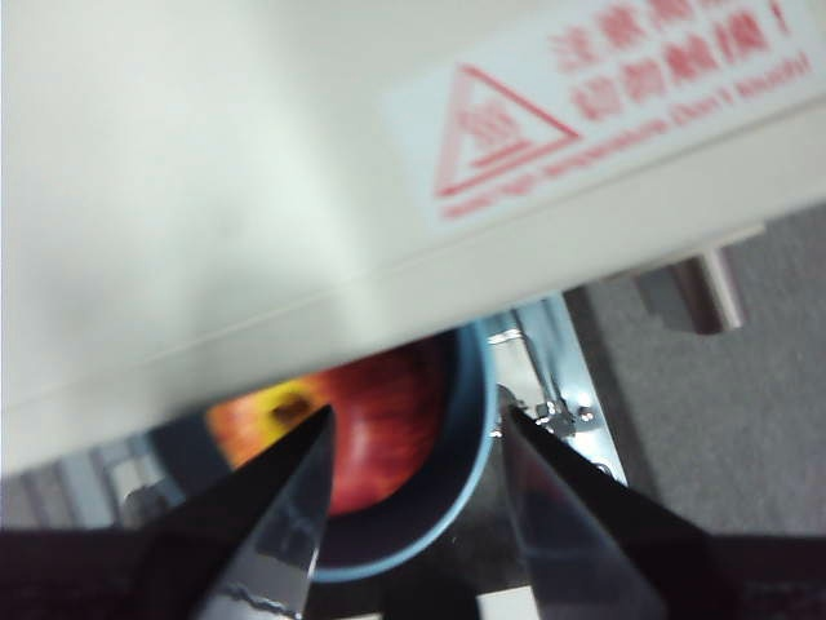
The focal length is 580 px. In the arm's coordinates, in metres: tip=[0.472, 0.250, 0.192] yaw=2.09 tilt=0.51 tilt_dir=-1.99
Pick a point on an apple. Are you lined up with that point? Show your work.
Apple: pixel (374, 426)
Where the gripper would land: (465, 400)
Offset right in the picture ≈ -0.022 m
Offset up in the picture ≈ -0.006 m
Picture right, in the arm's axes = (cos(yaw), sin(yaw)) = (cos(2.09), sin(2.09)) = (-0.496, 0.868)
Picture up, in the arm's axes = (-sin(yaw), cos(yaw)) = (-0.868, -0.496)
Move = offset right × picture right + offset up × picture up = -0.022 × (-0.496, 0.868) + (-0.006) × (-0.868, -0.496) = (0.016, -0.016) m
Goal = tip + move = (0.472, 0.250) + (0.016, -0.016) = (0.488, 0.234) m
Length of the move = √(0.016² + (-0.016)²) = 0.023 m
Lined up (within 0.02 m)? 0.023 ≥ 0.02, so no
